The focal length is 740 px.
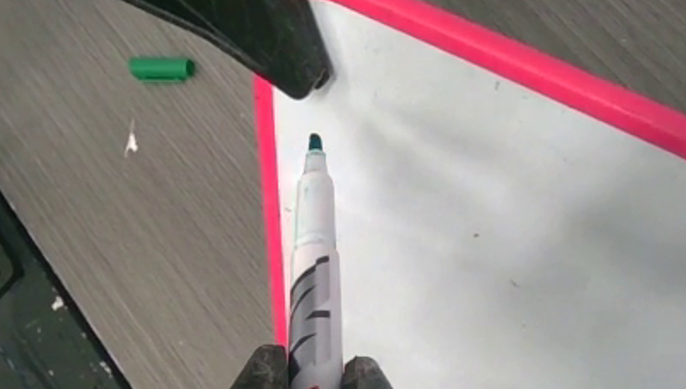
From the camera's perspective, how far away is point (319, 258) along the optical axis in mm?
147

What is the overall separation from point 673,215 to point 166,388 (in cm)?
35.7

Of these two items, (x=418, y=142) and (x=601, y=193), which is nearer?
(x=601, y=193)

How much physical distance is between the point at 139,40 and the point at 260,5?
329 millimetres

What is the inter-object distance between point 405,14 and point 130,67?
0.33 meters

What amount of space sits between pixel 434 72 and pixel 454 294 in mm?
72

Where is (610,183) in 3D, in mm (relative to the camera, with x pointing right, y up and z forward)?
(60, 2, 168)

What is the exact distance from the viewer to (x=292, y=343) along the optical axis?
0.443 feet

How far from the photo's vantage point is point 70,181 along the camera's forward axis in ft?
1.59

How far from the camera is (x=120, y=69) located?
47.8cm

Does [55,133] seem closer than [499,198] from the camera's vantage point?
No

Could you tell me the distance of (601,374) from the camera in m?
0.20

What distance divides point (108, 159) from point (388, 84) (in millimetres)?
332

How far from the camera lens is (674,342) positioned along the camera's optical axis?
18.3 cm

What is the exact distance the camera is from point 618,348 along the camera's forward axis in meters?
0.20

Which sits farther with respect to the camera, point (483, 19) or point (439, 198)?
point (483, 19)

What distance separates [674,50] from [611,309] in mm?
223

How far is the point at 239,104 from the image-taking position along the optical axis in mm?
446

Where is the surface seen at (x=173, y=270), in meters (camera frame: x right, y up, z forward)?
(-0.105, -0.047, 0.452)

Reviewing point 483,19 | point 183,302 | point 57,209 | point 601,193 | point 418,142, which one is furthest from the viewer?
point 57,209

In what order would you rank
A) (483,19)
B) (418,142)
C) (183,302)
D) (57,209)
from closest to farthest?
(418,142) → (483,19) → (183,302) → (57,209)

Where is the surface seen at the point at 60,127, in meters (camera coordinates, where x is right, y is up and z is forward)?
(-0.186, 0.044, 0.491)

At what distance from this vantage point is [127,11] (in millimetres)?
480
